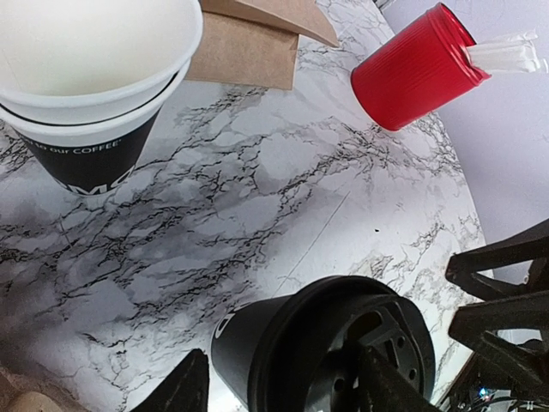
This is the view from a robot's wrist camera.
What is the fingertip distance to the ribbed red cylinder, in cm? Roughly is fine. 31
